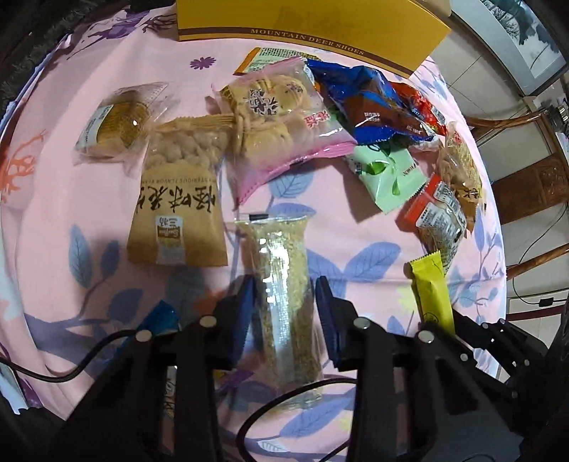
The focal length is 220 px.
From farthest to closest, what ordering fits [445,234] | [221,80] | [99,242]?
1. [221,80]
2. [445,234]
3. [99,242]

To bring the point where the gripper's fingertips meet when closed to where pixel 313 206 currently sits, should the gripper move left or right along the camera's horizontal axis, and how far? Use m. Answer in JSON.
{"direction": "right", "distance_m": 0.020}

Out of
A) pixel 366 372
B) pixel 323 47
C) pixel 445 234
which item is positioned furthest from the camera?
pixel 323 47

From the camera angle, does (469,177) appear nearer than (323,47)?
Yes

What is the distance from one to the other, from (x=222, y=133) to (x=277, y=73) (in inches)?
2.64

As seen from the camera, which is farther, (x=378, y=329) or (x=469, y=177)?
(x=469, y=177)

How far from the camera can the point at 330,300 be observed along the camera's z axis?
9.5 cm

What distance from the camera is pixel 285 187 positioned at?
0.147 metres

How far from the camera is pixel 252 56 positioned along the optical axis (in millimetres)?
174

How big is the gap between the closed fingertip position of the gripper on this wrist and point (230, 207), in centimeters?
5.7

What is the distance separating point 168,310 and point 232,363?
0.063 meters

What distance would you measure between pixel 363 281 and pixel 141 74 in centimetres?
27.9

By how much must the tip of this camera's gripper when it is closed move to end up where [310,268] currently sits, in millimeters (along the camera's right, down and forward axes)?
(17, -8, 6)

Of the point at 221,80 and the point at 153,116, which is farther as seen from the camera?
the point at 221,80

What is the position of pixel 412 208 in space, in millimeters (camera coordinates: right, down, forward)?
(99, -14, 148)

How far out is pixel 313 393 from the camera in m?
0.107

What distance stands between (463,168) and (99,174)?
1.102ft

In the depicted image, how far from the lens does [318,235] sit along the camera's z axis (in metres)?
0.143

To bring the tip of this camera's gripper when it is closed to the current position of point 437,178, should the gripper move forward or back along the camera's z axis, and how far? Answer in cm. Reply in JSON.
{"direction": "forward", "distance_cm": 2.5}

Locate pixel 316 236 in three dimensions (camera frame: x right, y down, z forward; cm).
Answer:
(2.1, 0.6, 14.3)

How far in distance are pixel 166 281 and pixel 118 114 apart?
12.1cm

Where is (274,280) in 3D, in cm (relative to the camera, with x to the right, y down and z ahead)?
(-0.5, 2.7, 10.8)

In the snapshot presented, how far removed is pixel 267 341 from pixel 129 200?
126 mm

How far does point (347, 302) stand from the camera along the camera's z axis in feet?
0.303

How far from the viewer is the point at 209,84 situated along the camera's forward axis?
15.9 centimetres

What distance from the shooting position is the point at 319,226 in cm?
14.5

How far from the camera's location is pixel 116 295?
106mm
